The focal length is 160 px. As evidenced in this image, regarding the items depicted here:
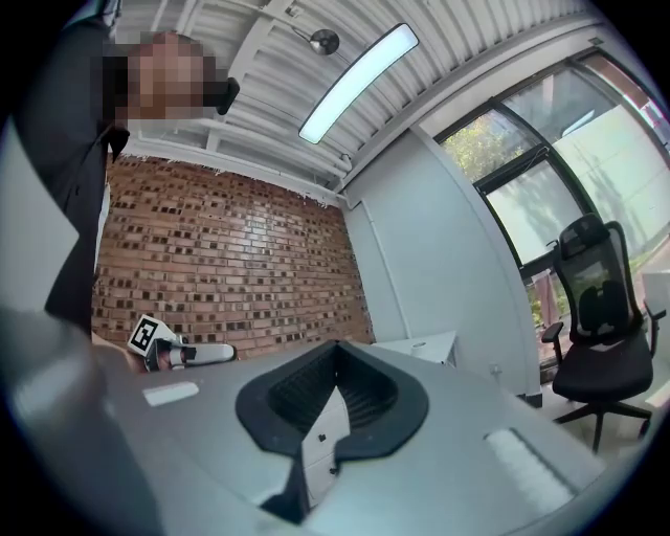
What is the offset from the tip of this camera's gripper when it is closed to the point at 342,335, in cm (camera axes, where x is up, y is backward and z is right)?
(-58.0, -122.7, 4.5)

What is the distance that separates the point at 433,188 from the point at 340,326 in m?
1.486

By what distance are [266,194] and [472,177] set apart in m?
2.027

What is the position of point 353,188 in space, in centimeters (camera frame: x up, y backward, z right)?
(100.8, -199.9, 19.8)

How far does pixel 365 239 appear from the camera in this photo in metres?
1.771

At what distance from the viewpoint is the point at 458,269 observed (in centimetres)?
104.2

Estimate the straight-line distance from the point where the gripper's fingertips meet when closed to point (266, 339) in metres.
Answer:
1.058

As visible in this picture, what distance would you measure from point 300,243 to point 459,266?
134.9 centimetres

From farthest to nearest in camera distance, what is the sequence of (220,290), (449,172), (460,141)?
(460,141)
(449,172)
(220,290)

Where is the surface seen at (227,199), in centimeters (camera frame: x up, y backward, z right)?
(54.3, -111.6, -92.7)

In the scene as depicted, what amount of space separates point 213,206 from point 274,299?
2.899 ft

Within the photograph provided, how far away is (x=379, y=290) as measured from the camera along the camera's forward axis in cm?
157.8

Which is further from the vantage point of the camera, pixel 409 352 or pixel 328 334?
pixel 328 334

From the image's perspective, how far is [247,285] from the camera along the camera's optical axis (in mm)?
1002

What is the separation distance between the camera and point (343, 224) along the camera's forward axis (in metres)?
2.015

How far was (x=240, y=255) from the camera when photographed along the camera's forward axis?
104.2 centimetres

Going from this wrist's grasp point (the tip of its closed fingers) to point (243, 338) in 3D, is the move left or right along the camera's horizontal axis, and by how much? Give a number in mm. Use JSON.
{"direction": "left", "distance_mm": 590}

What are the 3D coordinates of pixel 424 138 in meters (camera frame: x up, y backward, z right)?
(1.252, -1.219, 0.856)

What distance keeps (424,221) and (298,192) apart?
137.0 centimetres

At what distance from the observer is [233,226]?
108.4 centimetres

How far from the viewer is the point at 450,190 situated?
109.6 cm

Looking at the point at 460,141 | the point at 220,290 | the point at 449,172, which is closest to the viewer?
the point at 220,290

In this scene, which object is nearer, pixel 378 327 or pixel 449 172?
pixel 449 172

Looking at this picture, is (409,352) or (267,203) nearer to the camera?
(409,352)

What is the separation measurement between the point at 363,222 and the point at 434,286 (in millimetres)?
1052

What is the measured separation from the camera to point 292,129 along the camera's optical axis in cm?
136.1

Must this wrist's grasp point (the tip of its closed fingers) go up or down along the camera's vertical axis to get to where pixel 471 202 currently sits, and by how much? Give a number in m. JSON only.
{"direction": "up", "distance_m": 0.524}
